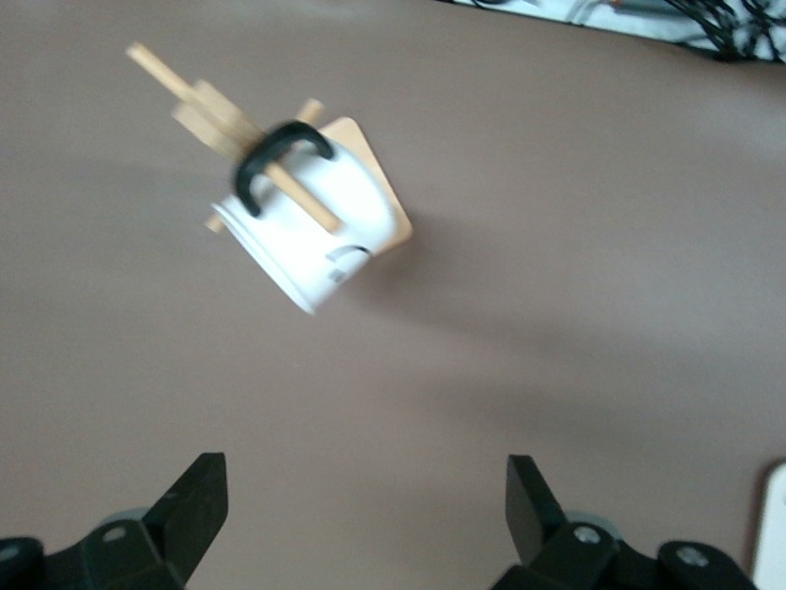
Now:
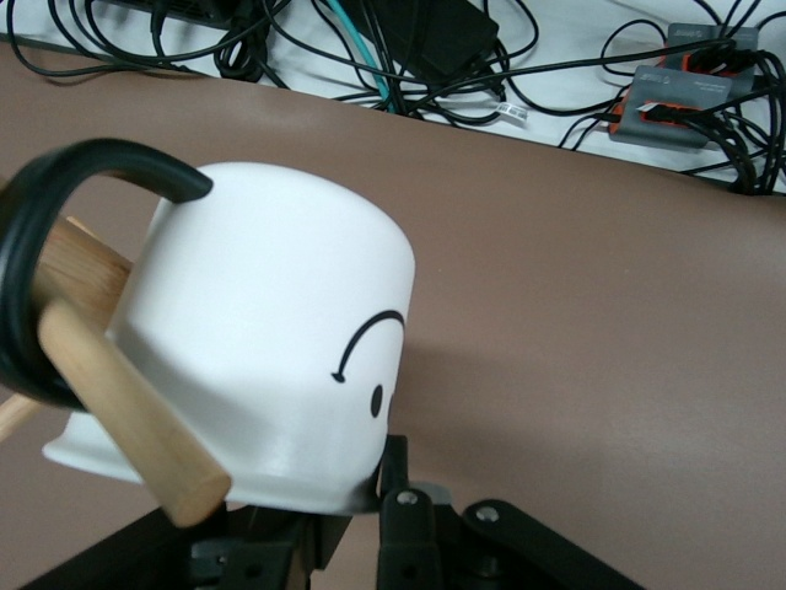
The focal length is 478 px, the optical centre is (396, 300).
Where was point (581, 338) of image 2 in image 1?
[566, 187]
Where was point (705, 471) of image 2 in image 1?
[648, 284]
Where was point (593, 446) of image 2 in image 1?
[567, 265]
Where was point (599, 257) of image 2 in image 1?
[589, 121]
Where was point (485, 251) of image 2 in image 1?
[497, 118]
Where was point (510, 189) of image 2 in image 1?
[520, 64]
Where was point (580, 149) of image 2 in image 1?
[586, 24]
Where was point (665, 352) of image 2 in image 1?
[631, 197]
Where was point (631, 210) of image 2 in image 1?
[622, 80]
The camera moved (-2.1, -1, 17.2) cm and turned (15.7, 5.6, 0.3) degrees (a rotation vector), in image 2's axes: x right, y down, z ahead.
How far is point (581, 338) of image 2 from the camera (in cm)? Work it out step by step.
In image 1: (566, 187)
Lens distortion: small
With the camera's turn undone = (566, 187) rotated by (-15.7, -5.6, -0.3) degrees = (511, 321)
Shift in x = 511 − 581 = -70 px
Pixels from centre = 511 − 396 = 115 px
Depth = (focal length × move right − pixels from centre × move ahead) / shift = (478 × (-2.1) − 115 × 17.2) / (-70) = (-1003.8 − 1978) / (-70) = -2981.8 / (-70) = 42.6 cm
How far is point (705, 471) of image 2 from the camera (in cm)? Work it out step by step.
In image 1: (648, 284)
Lens distortion: small
With the camera's turn undone = (648, 284) rotated by (-15.7, -5.6, -0.3) degrees = (597, 414)
Shift in x = 597 − 705 = -108 px
Pixels from centre = 597 − 396 = 201 px
Depth = (focal length × move right − pixels from centre × move ahead) / shift = (478 × (-2.1) − 201 × 17.2) / (-108) = (-1003.8 − 3457.2) / (-108) = -4461 / (-108) = 41.3 cm
